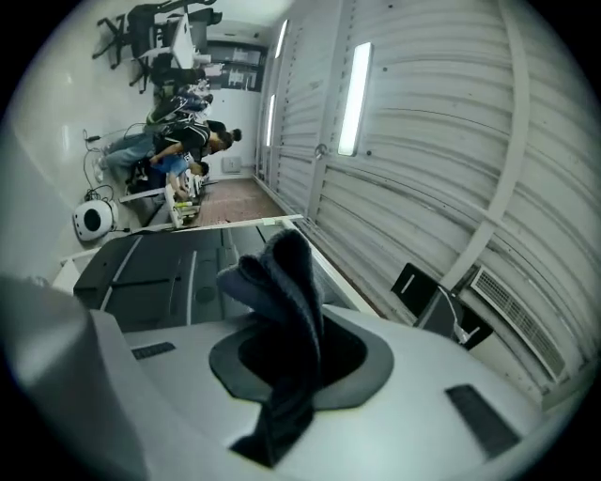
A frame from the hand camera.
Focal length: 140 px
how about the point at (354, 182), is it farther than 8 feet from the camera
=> no
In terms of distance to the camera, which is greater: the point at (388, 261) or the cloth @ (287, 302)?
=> the point at (388, 261)
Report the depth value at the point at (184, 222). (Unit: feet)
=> approx. 5.8 feet
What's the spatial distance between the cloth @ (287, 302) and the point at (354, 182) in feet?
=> approx. 6.0 feet
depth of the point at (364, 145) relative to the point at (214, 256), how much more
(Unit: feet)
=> approx. 3.7 feet
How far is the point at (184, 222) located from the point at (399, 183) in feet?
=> approx. 9.3 feet
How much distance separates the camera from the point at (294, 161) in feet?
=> approx. 9.4 feet
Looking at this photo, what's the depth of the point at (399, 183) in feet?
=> approx. 3.8 feet
